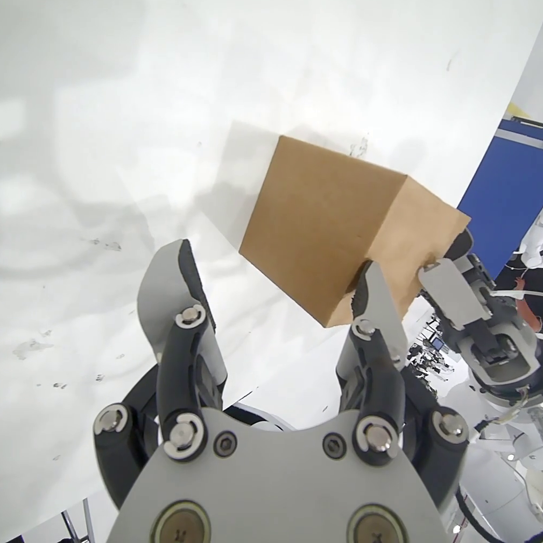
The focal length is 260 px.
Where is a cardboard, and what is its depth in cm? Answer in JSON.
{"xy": [326, 212], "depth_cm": 13.5}
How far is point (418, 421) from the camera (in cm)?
7.0
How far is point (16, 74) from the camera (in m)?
0.072
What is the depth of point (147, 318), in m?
0.085
